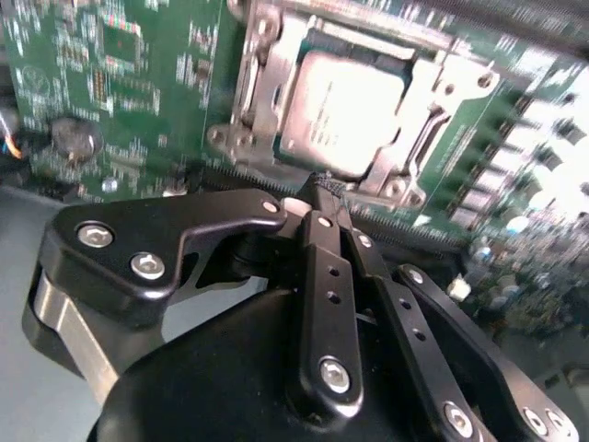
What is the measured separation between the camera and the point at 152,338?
2.72 inches

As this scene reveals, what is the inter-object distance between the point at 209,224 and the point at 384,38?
9.2 centimetres

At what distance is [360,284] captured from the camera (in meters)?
0.11

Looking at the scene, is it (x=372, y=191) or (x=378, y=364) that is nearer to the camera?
(x=378, y=364)

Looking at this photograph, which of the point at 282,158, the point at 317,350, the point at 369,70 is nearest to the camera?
the point at 317,350

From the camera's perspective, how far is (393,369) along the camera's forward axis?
7.8 centimetres

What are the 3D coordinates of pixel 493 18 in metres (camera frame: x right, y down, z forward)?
(0.068, -0.067, 0.121)

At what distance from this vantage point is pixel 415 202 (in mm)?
169

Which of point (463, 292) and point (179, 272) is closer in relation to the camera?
point (179, 272)

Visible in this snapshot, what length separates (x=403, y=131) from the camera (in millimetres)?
143

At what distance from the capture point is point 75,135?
168mm

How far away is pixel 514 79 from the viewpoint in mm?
132

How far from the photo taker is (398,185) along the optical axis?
6.20 inches

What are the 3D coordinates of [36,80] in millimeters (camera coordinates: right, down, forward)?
(-115, -62, 161)

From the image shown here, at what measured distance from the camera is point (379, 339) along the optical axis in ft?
0.29

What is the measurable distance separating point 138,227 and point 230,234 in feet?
0.09

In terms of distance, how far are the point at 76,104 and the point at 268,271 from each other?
0.12 m

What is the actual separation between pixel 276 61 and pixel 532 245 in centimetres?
14.7

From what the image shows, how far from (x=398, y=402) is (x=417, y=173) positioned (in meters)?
0.10

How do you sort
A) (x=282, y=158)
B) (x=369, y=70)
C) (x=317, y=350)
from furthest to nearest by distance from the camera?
(x=282, y=158), (x=369, y=70), (x=317, y=350)

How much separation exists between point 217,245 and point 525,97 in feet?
0.41

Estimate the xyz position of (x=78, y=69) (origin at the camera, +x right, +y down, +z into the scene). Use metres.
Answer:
(-0.092, -0.064, 0.155)

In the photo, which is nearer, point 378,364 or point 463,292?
point 378,364
